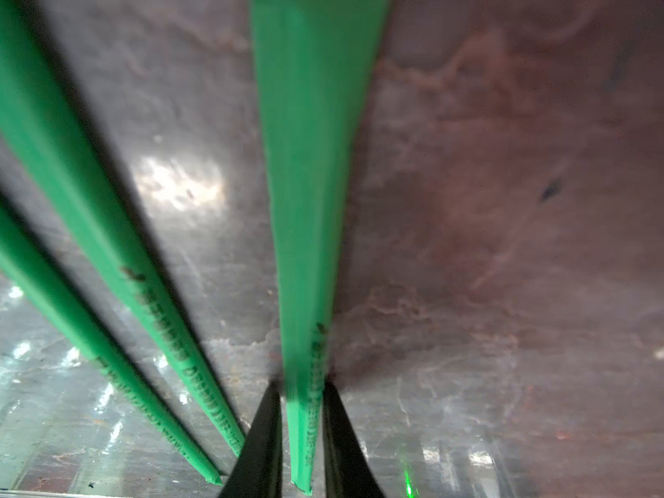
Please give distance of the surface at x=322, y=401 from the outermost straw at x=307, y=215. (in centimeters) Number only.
6.9
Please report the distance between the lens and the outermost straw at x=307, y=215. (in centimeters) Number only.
4.9
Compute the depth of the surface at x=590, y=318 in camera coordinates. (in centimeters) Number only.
7.3
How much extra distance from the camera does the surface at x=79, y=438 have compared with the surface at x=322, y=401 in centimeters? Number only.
3.9
